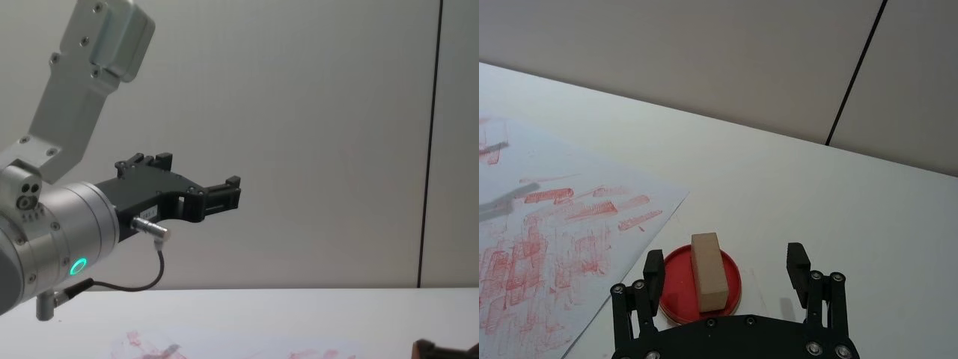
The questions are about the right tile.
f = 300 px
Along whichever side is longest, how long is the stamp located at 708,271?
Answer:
0.050 m
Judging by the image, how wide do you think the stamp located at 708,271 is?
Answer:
0.018 m
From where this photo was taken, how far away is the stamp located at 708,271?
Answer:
0.186 m
